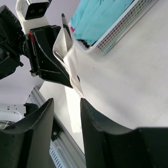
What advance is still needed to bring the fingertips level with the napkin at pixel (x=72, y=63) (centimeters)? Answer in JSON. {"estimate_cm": 9.3}
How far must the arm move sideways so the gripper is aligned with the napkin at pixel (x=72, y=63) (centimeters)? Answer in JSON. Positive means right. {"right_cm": 0.8}
